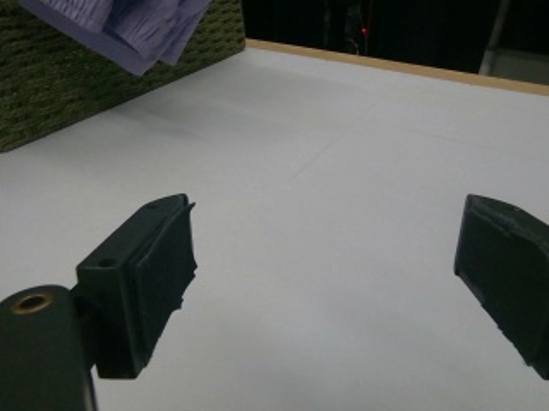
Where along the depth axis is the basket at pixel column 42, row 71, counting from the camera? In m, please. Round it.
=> 0.37 meters
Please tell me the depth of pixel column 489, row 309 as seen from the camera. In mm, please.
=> 86 millimeters
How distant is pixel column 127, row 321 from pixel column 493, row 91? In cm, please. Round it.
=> 47 centimeters
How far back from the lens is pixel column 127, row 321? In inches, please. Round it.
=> 3 inches
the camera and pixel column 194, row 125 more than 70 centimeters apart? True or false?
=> false
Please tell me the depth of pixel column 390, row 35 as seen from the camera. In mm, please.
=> 1626 millimeters
